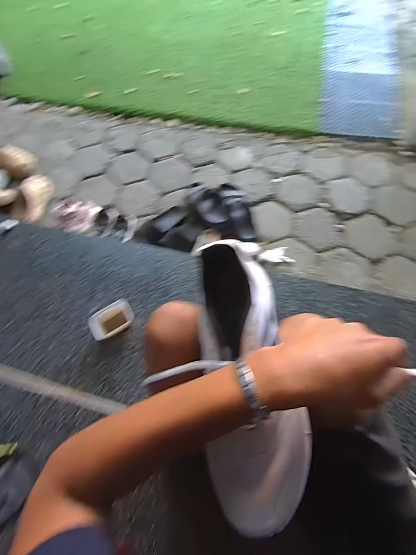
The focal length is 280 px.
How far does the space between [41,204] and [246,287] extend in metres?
1.224

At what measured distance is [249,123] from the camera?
1.454 m

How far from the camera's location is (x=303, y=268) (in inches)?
41.68

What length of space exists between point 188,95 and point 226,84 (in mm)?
238

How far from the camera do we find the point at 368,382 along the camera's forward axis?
0.255 metres

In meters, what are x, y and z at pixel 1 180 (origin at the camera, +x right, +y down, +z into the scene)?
(-0.970, -0.460, 1.262)

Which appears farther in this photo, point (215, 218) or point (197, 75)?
point (197, 75)

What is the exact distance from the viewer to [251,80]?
158.1 cm

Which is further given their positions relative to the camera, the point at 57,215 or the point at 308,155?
the point at 308,155

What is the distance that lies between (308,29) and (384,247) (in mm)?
1662

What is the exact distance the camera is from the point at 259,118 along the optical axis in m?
1.468

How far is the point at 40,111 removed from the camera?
147.2cm

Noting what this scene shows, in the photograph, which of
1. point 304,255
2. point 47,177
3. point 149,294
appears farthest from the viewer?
point 47,177

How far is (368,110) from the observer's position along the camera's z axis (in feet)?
4.361

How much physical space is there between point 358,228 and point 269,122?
0.754 meters

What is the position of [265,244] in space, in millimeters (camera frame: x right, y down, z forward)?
(232, -138, 1132)

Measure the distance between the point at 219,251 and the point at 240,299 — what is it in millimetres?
60

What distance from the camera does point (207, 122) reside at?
1.405 meters

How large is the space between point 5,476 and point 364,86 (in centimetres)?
208.3

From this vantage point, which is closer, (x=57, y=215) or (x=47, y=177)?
(x=57, y=215)

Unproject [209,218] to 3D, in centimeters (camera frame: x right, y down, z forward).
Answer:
(0.6, -24.4, 113.5)

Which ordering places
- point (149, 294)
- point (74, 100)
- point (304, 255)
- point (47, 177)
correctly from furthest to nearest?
1. point (74, 100)
2. point (47, 177)
3. point (304, 255)
4. point (149, 294)

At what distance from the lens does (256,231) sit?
1138 millimetres
